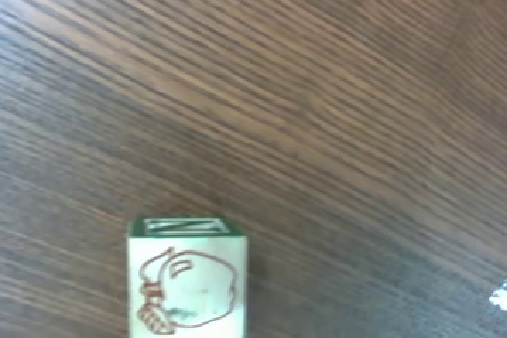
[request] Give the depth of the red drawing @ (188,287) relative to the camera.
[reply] 12 centimeters
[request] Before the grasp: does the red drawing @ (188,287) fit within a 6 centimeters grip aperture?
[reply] yes
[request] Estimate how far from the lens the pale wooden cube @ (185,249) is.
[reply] 12 centimeters
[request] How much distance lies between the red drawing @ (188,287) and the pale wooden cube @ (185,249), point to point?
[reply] 1 centimeter
